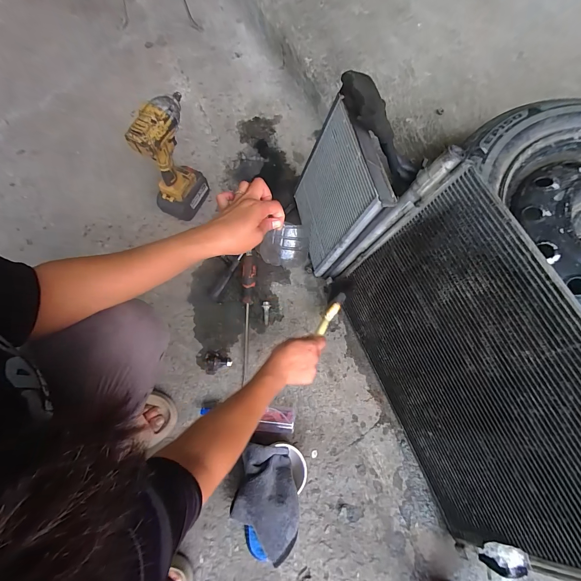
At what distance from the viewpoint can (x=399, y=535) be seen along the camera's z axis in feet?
1.843

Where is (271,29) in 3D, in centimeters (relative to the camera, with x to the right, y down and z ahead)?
(-5.9, -81.6, 92.3)

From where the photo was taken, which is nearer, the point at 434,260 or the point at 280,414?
the point at 434,260

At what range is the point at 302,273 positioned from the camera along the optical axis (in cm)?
72.5

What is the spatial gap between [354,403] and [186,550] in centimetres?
41.4

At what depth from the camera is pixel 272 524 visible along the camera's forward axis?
1.578 ft

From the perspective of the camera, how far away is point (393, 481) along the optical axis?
0.587 meters

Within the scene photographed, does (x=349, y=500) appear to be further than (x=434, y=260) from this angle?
Yes

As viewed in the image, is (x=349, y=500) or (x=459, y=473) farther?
(x=349, y=500)

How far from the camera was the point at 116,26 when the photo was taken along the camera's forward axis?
3.237 feet

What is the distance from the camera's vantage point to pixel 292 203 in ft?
2.609

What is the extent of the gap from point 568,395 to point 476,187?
0.292 m

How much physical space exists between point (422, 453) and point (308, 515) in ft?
0.831

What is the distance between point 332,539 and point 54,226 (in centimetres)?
93.9

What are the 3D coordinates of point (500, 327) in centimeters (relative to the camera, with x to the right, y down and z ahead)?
(29.8, 5.3, 41.9)

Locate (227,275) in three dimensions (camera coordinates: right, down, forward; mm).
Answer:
(-150, -36, 701)

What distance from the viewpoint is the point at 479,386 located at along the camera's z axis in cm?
46.0

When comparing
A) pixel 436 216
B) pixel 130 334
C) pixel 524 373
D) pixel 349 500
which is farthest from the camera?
pixel 349 500

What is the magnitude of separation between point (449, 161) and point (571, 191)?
0.244 metres

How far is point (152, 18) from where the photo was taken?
102.8 cm

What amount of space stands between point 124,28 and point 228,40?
349 mm

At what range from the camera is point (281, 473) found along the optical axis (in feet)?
1.781

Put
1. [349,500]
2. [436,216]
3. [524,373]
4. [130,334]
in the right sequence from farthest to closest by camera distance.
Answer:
[349,500], [436,216], [524,373], [130,334]
